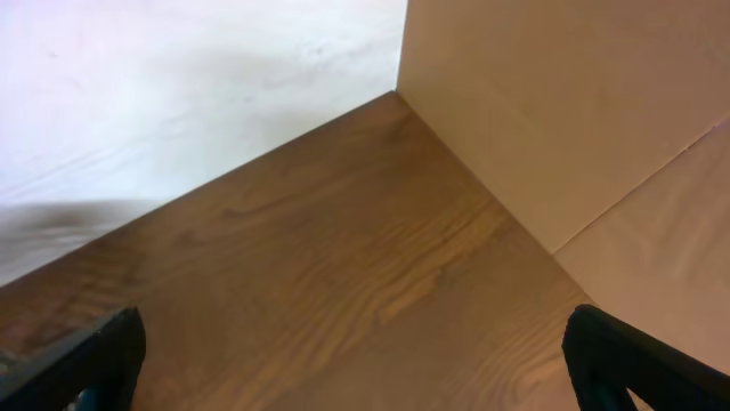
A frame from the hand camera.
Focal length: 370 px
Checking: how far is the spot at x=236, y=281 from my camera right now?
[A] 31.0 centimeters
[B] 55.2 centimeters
[B] 55.2 centimeters

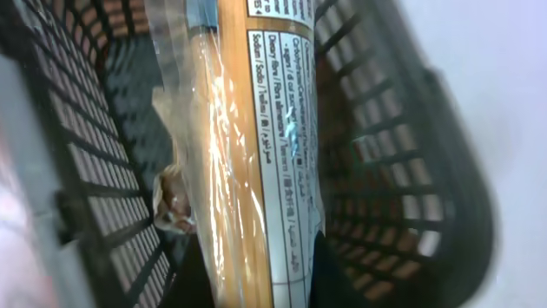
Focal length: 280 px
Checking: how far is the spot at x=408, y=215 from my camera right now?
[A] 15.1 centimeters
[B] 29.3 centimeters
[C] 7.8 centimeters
[B] 29.3 centimeters

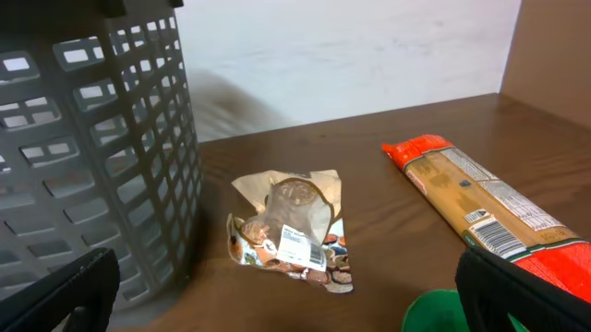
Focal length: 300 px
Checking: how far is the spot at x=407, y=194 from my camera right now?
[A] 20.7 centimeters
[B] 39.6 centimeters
[B] 39.6 centimeters

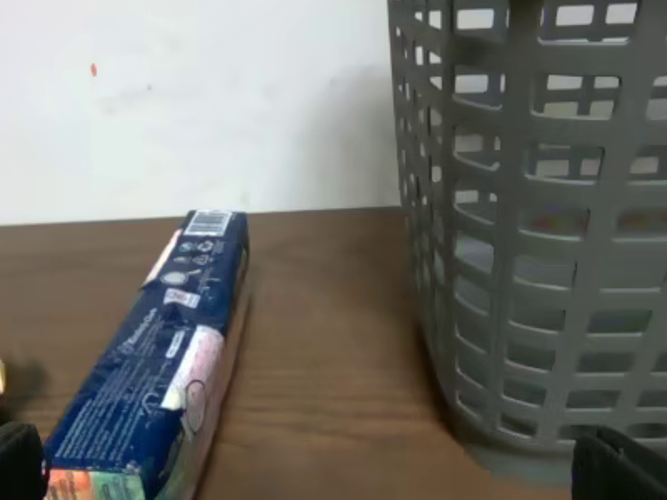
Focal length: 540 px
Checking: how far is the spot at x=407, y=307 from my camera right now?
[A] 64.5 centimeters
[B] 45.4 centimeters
[B] 45.4 centimeters

